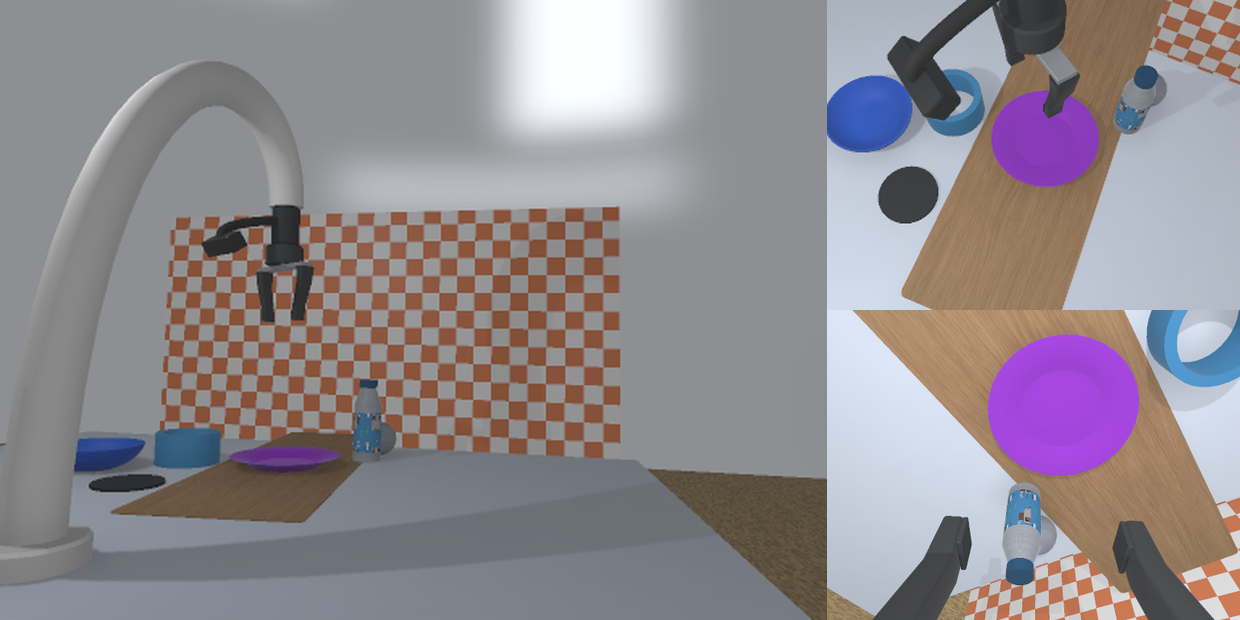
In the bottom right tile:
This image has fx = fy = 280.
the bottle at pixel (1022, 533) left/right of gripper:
left
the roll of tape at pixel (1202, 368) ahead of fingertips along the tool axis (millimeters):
197
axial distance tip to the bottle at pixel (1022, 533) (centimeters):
12.9
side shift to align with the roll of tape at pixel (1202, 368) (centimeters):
right 16.2
